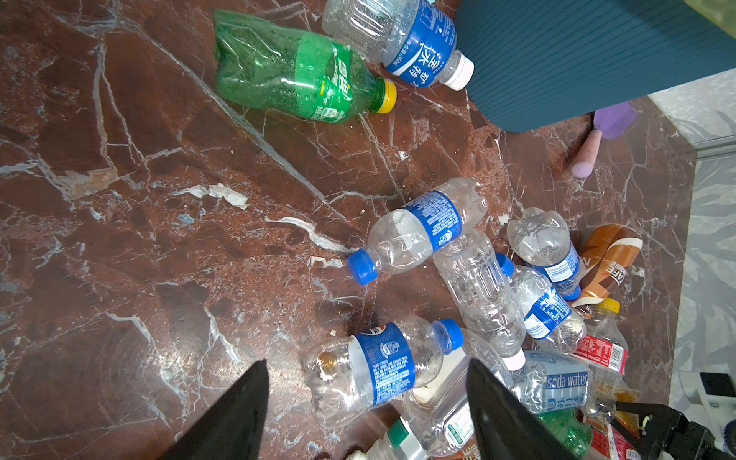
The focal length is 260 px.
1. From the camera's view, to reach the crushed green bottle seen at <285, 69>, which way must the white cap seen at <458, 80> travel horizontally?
left
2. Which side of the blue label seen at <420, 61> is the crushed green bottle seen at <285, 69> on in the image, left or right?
left
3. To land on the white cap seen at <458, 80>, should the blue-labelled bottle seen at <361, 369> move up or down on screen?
up
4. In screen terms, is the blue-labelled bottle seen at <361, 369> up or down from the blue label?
down
